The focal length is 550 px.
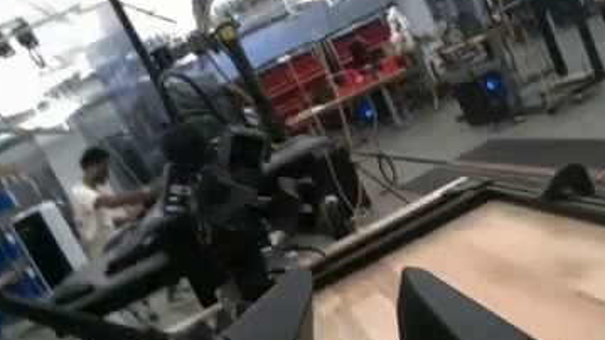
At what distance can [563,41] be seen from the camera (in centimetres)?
487.3

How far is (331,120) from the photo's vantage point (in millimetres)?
4928

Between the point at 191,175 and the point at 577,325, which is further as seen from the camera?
the point at 191,175

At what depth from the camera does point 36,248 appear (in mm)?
1661

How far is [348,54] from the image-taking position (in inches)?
193.49

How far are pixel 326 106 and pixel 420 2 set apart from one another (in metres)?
1.24

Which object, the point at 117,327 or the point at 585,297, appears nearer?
the point at 585,297

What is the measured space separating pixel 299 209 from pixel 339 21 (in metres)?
4.47

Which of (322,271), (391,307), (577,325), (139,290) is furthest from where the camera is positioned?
(139,290)

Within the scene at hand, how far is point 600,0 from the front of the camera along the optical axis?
15.765ft

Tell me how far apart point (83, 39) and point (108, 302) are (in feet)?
11.38

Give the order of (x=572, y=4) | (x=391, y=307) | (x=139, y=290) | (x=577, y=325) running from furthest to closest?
1. (x=572, y=4)
2. (x=139, y=290)
3. (x=391, y=307)
4. (x=577, y=325)

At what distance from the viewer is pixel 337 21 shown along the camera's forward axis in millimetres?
4893

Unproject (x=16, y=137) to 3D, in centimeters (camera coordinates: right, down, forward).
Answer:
(-211.1, -23.9, 400.9)

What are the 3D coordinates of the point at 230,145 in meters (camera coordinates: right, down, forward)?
(-0.083, -0.027, 0.628)

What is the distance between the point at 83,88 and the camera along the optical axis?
13.557 feet

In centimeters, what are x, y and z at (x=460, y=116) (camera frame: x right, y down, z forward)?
(142.8, -47.3, 497.9)

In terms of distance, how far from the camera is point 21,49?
13.181ft

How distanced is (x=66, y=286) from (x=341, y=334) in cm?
77.3

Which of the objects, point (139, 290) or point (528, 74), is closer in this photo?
point (139, 290)

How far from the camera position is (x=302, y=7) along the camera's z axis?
486.2 centimetres

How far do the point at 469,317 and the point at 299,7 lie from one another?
4.99 meters

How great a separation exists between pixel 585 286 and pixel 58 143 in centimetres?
417.1
